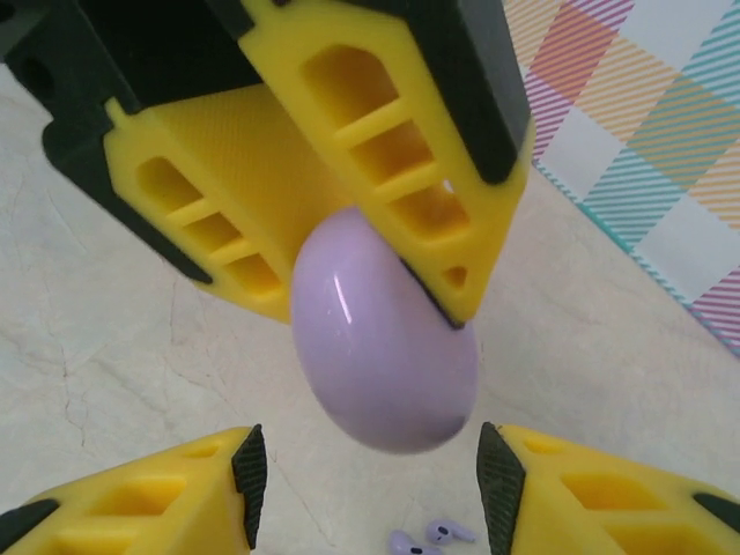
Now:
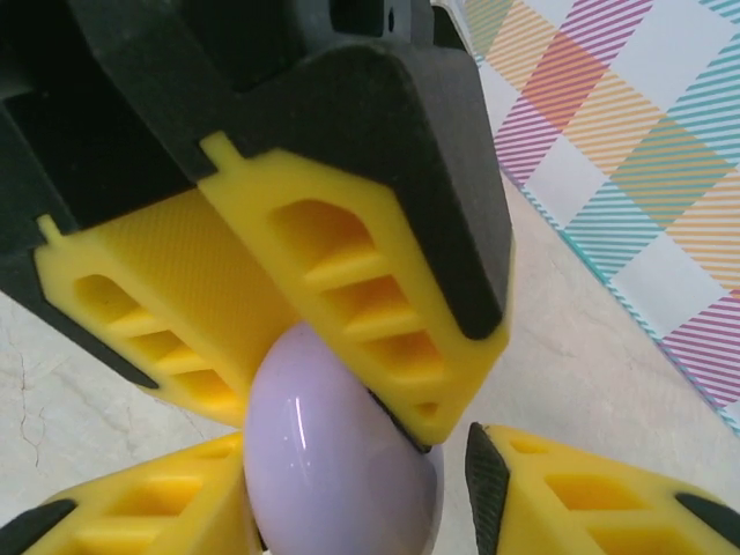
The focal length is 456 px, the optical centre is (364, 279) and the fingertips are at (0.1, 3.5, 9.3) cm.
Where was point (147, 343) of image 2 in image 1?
[200, 234]
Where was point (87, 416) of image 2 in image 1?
[126, 399]
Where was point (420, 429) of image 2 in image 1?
[451, 301]
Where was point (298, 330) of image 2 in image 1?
[338, 214]
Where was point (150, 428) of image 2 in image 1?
[187, 407]
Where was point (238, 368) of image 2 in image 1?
[282, 249]
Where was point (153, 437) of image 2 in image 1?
[190, 416]
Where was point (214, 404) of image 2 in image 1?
[261, 295]
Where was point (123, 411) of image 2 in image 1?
[160, 392]
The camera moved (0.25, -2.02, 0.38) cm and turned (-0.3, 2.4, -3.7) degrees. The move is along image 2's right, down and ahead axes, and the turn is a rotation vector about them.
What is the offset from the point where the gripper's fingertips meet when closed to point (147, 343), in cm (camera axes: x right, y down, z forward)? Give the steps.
Same point in image 1: (200, 234)
Lens distortion: small
With the camera's turn undone = (200, 234) rotated by (0.3, -2.4, 3.7) degrees = (181, 220)
Shift in y = 220 - 343 = -123 px
Pixels from centre = 220 - 279 = -59 px
Depth = (focal length * move down - pixels from centre * move ahead) / shift = (456 * (-2.02) - (-59) * 0.38) / (-123) = (-921.12 - (-22.42)) / (-123) = -898.7 / (-123) = 7.3 cm
Right of the camera = (x - centre x) * depth / focal length = (147 - 364) * 7.3 / 456 = -3.5 cm
Down from the camera = (y - centre y) * depth / focal length = (343 - 279) * 7.3 / 456 = 1.0 cm
From the fingertips = (right, down, depth) - fingertips = (-3.5, 1.0, 7.3) - (0.1, 3.5, 9.3) = (-3.6, -2.5, -2.0) cm
Is that point where the fingertips would close? no
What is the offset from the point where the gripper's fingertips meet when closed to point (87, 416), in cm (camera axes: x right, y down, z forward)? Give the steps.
Same point in image 1: (126, 399)
Lens distortion: small
With the camera's turn undone = (126, 399) rotated by (0.3, -2.4, 3.7) degrees = (94, 383)
Shift in y = 383 - 416 = -33 px
Pixels from centre = 383 - 279 = 104 px
Depth = (focal length * move down - pixels from centre * move ahead) / shift = (456 * (-2.02) - 104 * 0.38) / (-33) = (-921.12 - 39.52) / (-33) = -960.64 / (-33) = 29.1 cm
Right of the camera ≈ -17.9 cm
Down from the camera ≈ 8.9 cm
From the fingertips = (right, down, depth) - fingertips = (-17.9, 8.9, 29.1) - (0.1, 3.5, 9.3) = (-18.0, 5.4, 19.8) cm
Is that point where the fingertips would close? no
